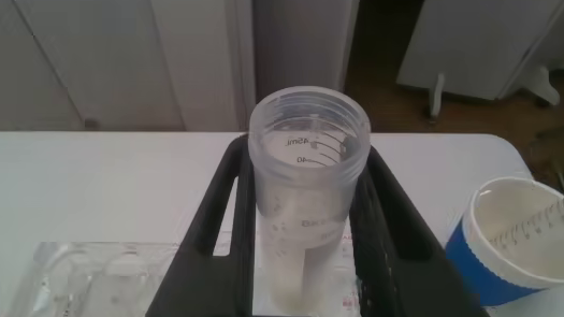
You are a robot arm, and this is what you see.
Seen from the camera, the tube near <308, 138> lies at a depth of 12.2 centimeters.
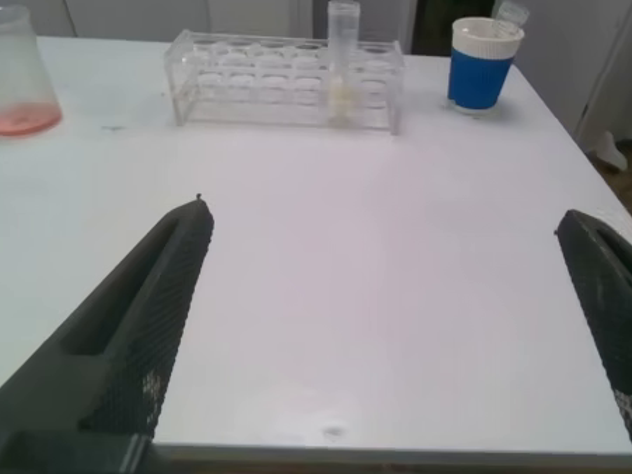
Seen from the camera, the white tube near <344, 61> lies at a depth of 45.9 centimeters.
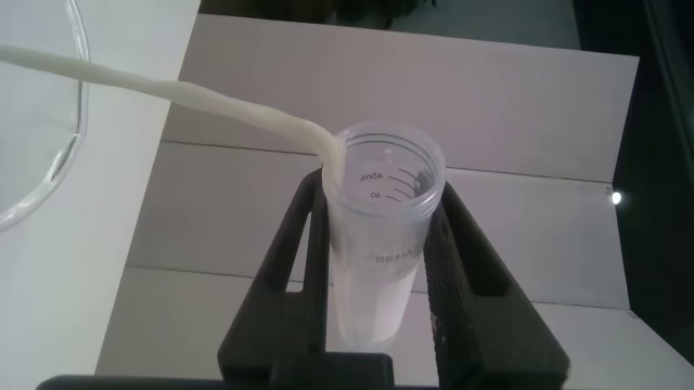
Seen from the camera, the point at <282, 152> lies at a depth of 109.7 centimeters.
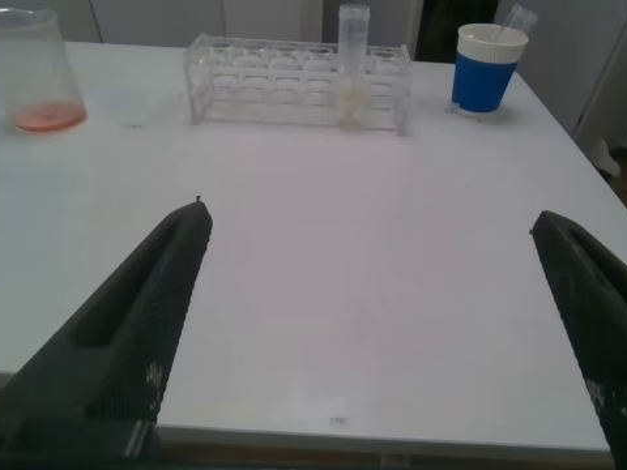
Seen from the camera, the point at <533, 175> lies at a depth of 41.4 centimeters.
